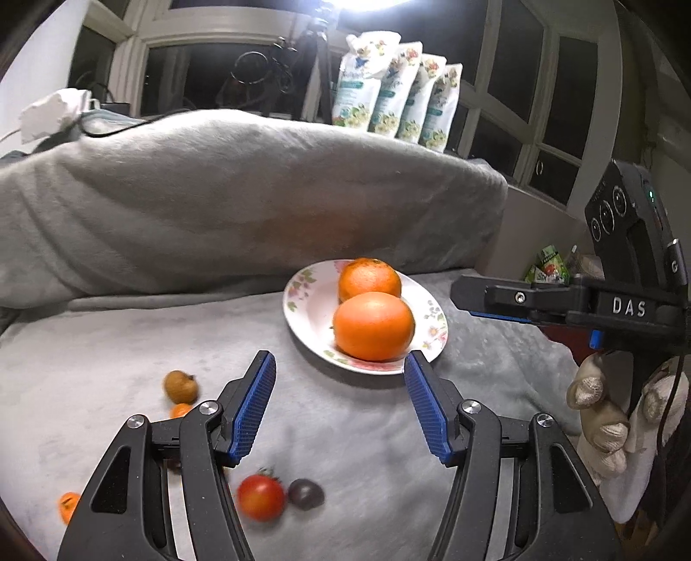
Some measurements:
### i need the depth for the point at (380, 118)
42.6 cm

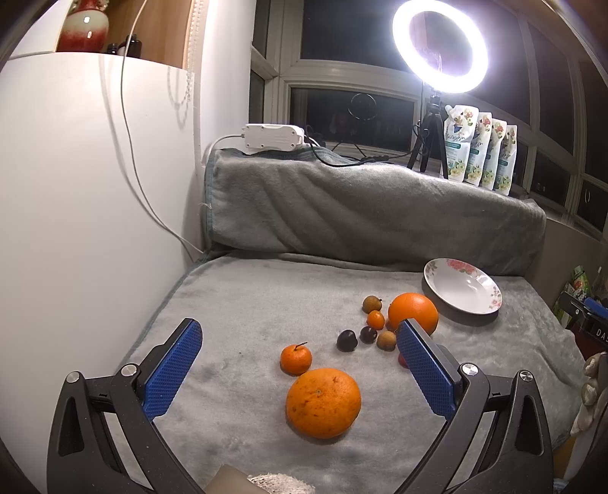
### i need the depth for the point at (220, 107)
43.5 cm

